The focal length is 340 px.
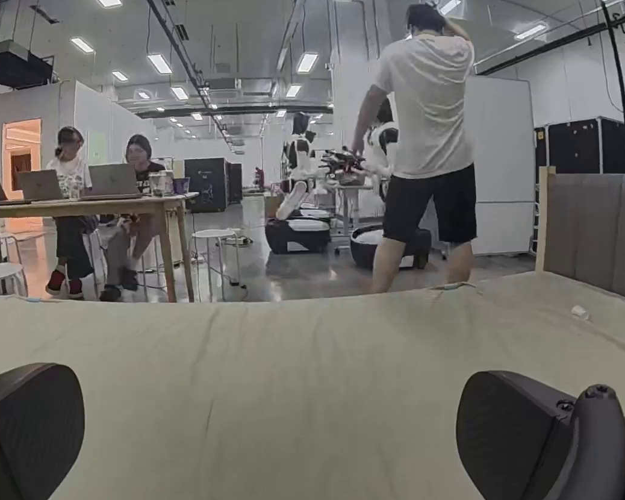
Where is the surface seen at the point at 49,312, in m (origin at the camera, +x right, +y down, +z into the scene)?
(-0.703, 0.194, 0.742)

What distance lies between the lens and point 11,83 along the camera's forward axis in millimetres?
4368

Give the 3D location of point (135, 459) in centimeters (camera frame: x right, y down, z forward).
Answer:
(-20.8, 27.1, 34.2)

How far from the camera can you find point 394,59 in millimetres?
1412

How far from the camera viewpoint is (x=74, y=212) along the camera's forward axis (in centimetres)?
143.5

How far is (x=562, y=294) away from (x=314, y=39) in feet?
22.647

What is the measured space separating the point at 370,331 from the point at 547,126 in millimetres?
4478

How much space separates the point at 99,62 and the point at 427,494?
850.9cm

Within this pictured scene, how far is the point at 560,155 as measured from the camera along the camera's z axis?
11.411 ft

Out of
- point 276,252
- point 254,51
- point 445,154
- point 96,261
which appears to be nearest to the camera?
point 445,154

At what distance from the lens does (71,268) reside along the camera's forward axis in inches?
81.60

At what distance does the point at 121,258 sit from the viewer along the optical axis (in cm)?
225.6

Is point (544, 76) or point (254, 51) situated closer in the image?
point (544, 76)

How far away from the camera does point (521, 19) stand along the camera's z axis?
19.141 feet

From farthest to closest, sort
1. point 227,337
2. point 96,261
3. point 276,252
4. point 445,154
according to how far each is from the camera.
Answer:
point 276,252 > point 96,261 > point 445,154 > point 227,337

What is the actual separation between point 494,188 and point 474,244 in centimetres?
56.3

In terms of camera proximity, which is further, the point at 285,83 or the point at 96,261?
the point at 285,83

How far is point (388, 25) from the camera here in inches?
207.44

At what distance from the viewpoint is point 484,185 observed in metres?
2.969

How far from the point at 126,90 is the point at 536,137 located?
8.246 metres

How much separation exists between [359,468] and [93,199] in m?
1.798

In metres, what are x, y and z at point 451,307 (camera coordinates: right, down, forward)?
(0.371, 0.159, 0.872)

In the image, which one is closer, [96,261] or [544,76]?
[96,261]
